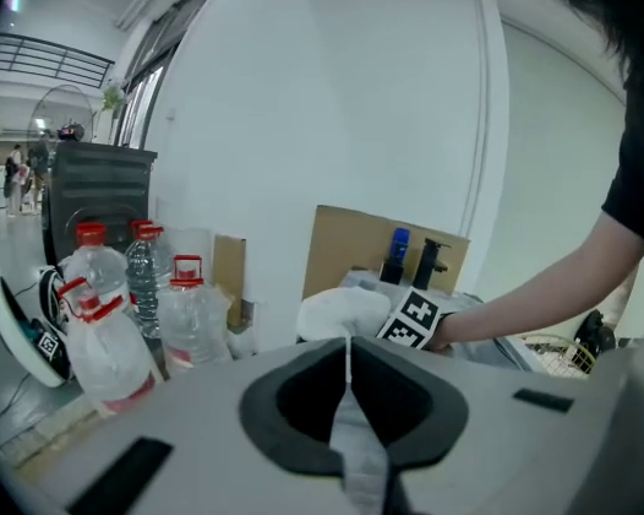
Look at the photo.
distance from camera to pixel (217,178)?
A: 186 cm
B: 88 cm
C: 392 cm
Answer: B
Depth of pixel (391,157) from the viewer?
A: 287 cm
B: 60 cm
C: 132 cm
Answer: B
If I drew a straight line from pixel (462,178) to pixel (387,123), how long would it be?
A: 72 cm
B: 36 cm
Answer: B
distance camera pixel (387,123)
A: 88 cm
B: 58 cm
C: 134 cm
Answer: B
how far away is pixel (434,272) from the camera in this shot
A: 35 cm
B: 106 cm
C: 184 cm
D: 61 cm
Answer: D
